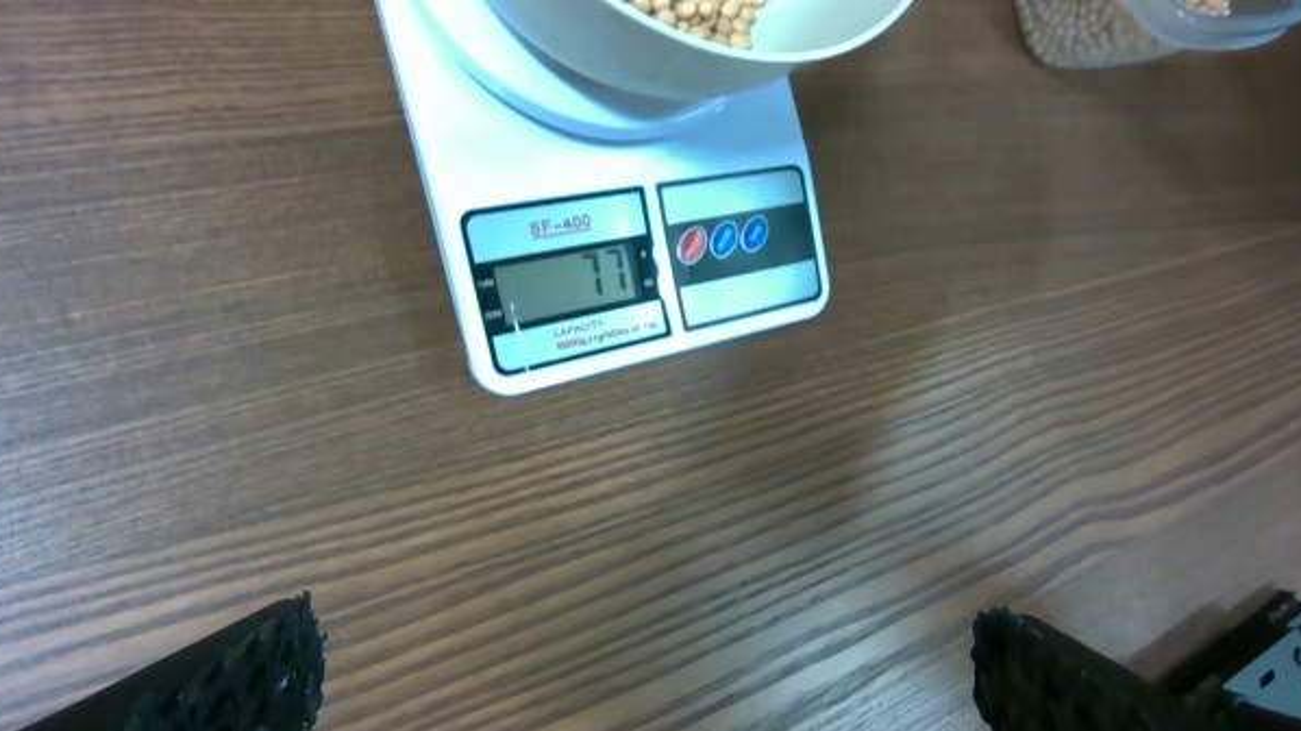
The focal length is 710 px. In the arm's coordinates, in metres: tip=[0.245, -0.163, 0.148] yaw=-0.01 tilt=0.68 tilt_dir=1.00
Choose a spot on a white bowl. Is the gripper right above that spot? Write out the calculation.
White bowl: pixel (592, 33)
Going straight down, the gripper lands at: (475, 537)
Offset right in the picture ~ 0.011 m
Offset up in the picture ~ 0.136 m
Picture right, in the arm's axes = (cos(yaw), sin(yaw)) = (cos(-0.01), sin(-0.01)) = (1.000, -0.010)
Picture up, in the arm's axes = (-sin(yaw), cos(yaw)) = (0.010, 1.000)
Move = offset right * picture right + offset up * picture up = 0.011 * (1.000, -0.010) + 0.136 * (0.010, 1.000) = (0.012, 0.136) m
Target = tip + move = (0.245, -0.163) + (0.012, 0.136) = (0.257, -0.027) m
Distance to move = sqrt(0.012**2 + 0.136**2) = 0.137 m
Lined up (within 0.02 m)? 0.137 >= 0.02, so no
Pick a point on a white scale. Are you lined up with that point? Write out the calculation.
White scale: pixel (627, 207)
Going straight down, the gripper lands at: (475, 537)
Offset right in the picture ~ 0.045 m
Offset up in the picture ~ 0.116 m
Picture right, in the arm's axes = (cos(yaw), sin(yaw)) = (cos(-0.01), sin(-0.01)) = (1.000, -0.010)
Picture up, in the arm's axes = (-sin(yaw), cos(yaw)) = (0.010, 1.000)
Move = offset right * picture right + offset up * picture up = 0.045 * (1.000, -0.010) + 0.116 * (0.010, 1.000) = (0.046, 0.116) m
Target = tip + move = (0.245, -0.163) + (0.046, 0.116) = (0.291, -0.047) m
Distance to move = sqrt(0.046**2 + 0.116**2) = 0.125 m
Lined up (within 0.02 m)? 0.125 >= 0.02, so no
